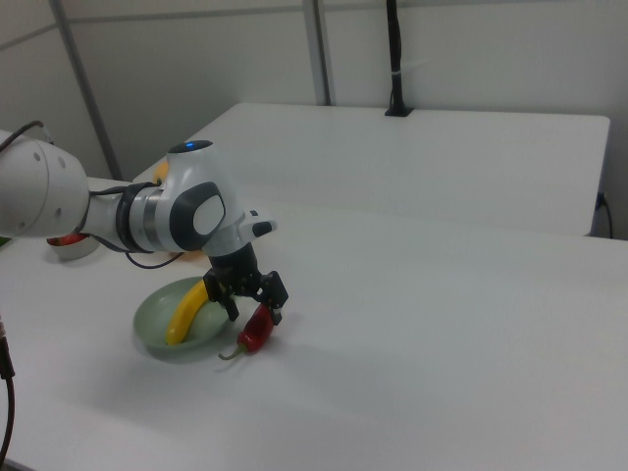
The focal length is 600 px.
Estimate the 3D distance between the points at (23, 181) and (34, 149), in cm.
4.3
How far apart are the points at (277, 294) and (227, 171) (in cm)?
22.4
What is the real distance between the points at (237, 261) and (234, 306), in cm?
14.7
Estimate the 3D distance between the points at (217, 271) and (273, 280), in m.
0.093
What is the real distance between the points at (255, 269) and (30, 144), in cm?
45.3
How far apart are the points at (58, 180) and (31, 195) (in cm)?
3.4
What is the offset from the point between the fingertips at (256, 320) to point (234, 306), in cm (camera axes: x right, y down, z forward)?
-4.2, -2.3, 1.2
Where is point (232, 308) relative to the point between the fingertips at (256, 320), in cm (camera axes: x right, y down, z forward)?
-4.5, -2.0, 0.7
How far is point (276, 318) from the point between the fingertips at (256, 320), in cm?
5.2
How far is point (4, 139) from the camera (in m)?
0.587
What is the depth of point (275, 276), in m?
0.992
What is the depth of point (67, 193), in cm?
63.2
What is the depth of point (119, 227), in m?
0.854
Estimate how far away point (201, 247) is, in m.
0.953
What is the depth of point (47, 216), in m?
0.621
